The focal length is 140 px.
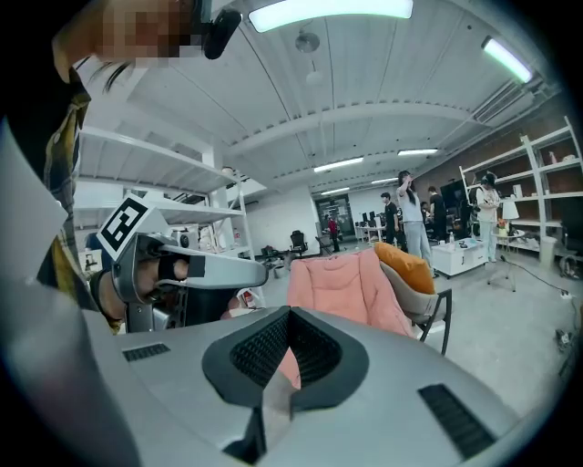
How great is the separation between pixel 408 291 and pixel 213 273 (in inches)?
35.04

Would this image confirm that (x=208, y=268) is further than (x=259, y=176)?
No

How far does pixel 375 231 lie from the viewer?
172.12 inches

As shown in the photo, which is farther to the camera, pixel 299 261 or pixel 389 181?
pixel 389 181

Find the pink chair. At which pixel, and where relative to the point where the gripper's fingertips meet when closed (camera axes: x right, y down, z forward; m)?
[342, 284], offset (0.358, 0.280, 0.791)

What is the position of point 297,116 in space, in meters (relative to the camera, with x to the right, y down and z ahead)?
(0.094, -1.954, 1.817)

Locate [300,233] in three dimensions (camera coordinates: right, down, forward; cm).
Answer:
(30.9, -8.3, 497.6)

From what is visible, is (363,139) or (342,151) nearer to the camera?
(363,139)

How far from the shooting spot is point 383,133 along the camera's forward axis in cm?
234.3

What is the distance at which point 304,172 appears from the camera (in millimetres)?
3966

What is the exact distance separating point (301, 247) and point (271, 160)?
121.45 inches

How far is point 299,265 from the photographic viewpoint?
1.023m

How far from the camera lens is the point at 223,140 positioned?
2.015 meters

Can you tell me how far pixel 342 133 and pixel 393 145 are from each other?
177.5cm

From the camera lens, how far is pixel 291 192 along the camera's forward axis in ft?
16.123

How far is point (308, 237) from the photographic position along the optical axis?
4.955m

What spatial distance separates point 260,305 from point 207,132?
273.1 cm

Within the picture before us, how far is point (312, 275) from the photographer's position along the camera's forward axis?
38.49 inches
